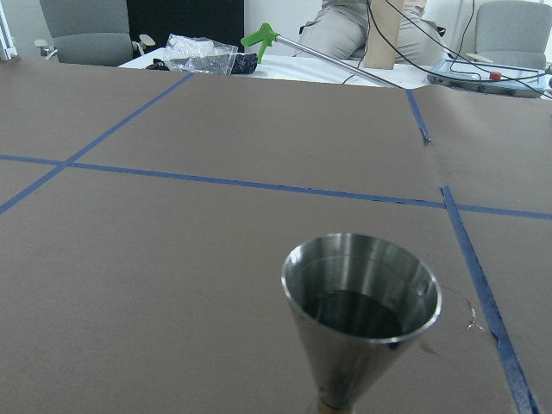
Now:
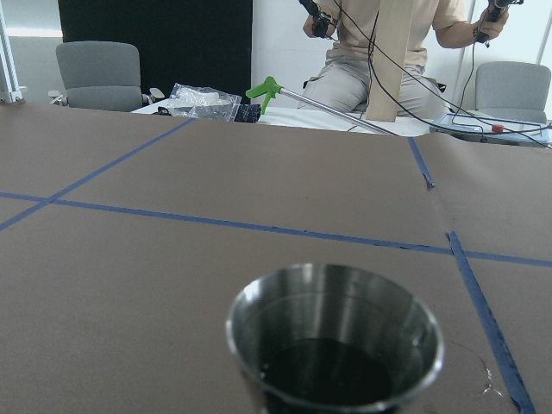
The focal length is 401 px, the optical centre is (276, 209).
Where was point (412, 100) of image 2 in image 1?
[410, 45]
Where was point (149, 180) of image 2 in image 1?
[158, 141]
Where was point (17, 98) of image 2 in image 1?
[13, 55]
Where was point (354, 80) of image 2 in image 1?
[352, 24]
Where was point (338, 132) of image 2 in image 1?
[337, 85]
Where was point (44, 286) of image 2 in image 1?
[79, 246]
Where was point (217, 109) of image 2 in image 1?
[214, 61]
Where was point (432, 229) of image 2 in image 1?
[428, 184]
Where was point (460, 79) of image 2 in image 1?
[460, 22]
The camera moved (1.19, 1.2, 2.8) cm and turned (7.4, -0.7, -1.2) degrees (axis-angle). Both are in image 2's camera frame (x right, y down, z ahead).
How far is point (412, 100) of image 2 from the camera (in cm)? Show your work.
In image 1: (410, 45)
Lens distortion: small
With the camera's turn undone = (410, 45) rotated by (-7.4, 0.7, 1.2) degrees = (412, 105)
Disparity in y = 105 - 100 = 5 px, too small to triangulate
Depth by eye: about 152.2 cm
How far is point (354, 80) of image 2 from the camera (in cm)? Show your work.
In image 1: (352, 24)
Lens distortion: small
With the camera's turn undone = (352, 24) rotated by (-7.4, 0.7, 1.2) degrees = (356, 85)
Disparity in y = 85 - 80 = 5 px, too small to triangulate
Depth by eye: about 160.5 cm
